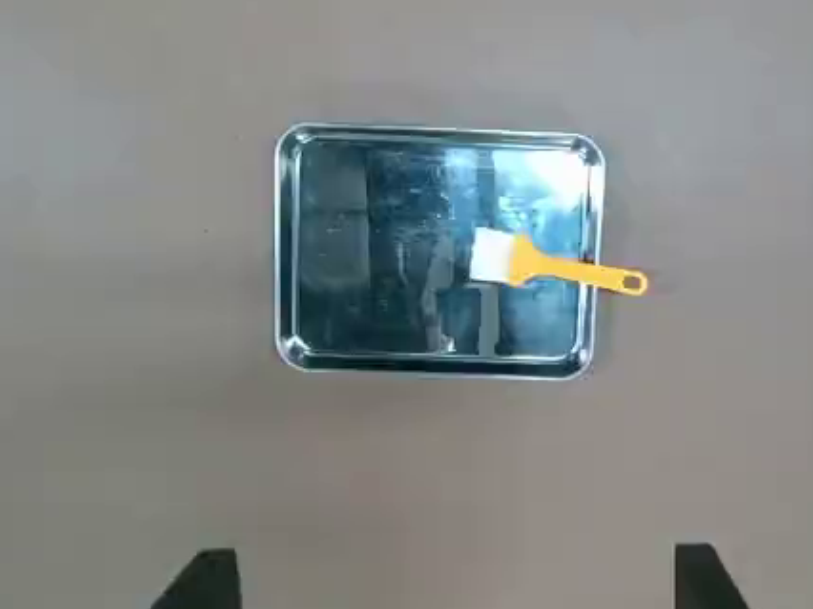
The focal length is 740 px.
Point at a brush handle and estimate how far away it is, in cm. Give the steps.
Position in the image: (605, 277)
Edge pixels: (541, 267), (646, 285)
Size in pixels = √((646 - 541)² + (285 - 267)²) = 107 px
Real size ≈ 9.1 cm
Distance = focal length · real size / size in pixels = 740 · 9.1 / 107 = 62.9 cm
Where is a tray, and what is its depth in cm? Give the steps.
Position in the image: (380, 203)
Edge pixels: (432, 372), (441, 130)
Size in pixels = √((441 - 432)² + (372 - 130)²) = 242 px
Real size ≈ 20.4 cm
Distance = focal length · real size / size in pixels = 740 · 20.4 / 242 = 62.4 cm
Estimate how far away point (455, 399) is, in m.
0.643
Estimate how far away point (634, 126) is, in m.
0.612
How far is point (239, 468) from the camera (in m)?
0.649
